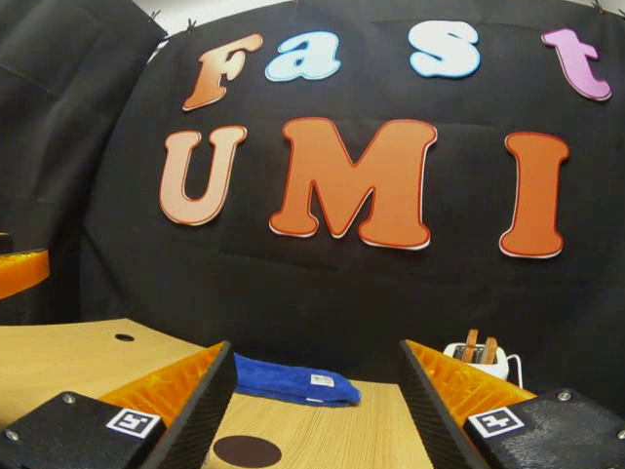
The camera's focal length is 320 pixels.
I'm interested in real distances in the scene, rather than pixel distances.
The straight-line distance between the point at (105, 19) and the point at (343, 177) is 1421 mm.
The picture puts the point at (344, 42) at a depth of 777 mm.
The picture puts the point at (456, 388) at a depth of 95 mm.
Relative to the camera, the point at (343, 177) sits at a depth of 679 mm.
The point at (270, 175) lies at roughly 746 mm from the camera.
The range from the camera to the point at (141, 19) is 1087 mm.
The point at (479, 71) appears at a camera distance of 622 mm.
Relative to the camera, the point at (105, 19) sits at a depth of 861 mm.
